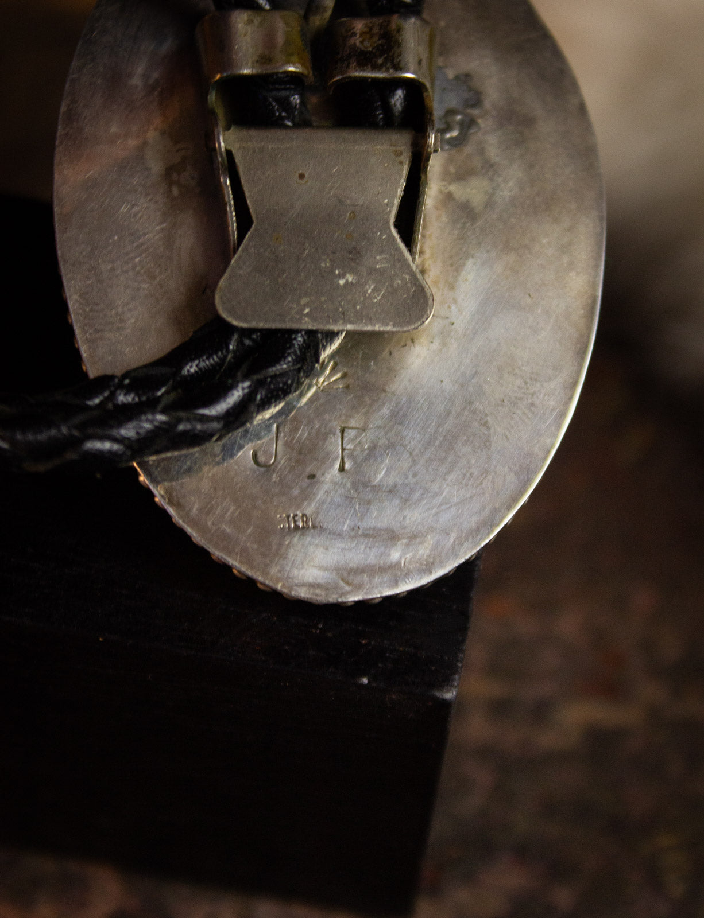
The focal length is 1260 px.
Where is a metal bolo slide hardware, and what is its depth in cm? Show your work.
Location: (321, 178)
Endpoints: (300, 16), (333, 330)
Size in pixels = √((333 - 300)² + (330 - 16)²) = 316 px
Physical size ≈ 2.5 cm
Distance from the camera = focal length × physical size / size in pixels = 1260 × 2.5 / 316 = 10.0 cm
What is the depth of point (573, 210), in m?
0.11
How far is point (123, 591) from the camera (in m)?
0.12
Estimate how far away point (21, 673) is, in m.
0.12
